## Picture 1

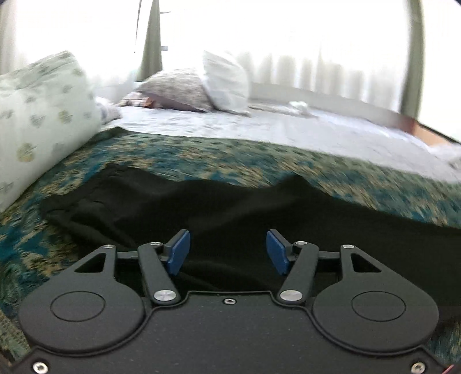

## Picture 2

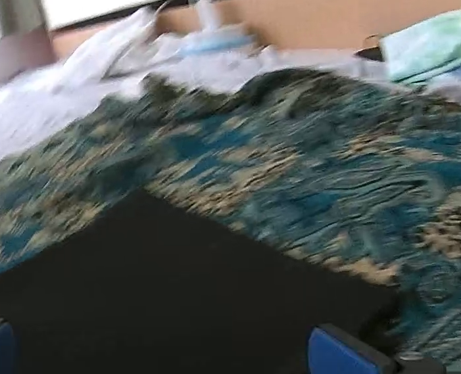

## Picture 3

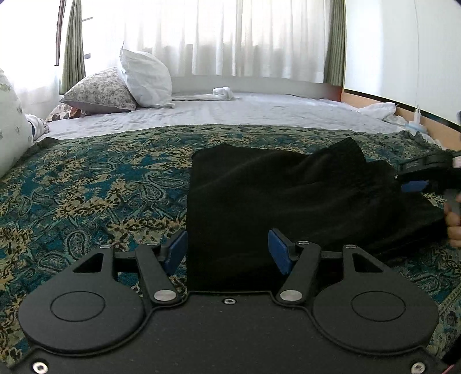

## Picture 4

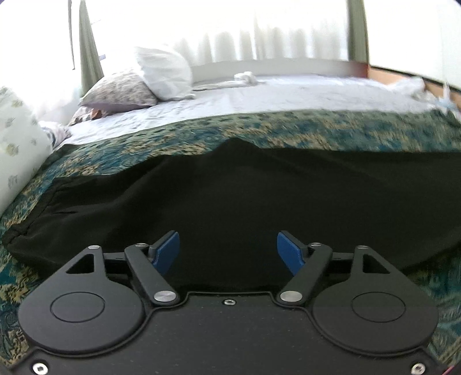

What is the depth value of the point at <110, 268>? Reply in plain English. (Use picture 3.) Around 0.071 m.
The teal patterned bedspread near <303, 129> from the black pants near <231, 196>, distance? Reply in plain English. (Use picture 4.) Somewhere around 0.274 m.
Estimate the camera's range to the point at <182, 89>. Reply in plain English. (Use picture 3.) 1.537 m, roughly.
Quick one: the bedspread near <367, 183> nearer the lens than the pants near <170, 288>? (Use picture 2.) No.
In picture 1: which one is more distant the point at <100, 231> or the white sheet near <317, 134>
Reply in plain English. The white sheet near <317, 134> sits farther back.
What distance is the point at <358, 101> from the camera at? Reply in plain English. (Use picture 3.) Maybe 1.415 m.
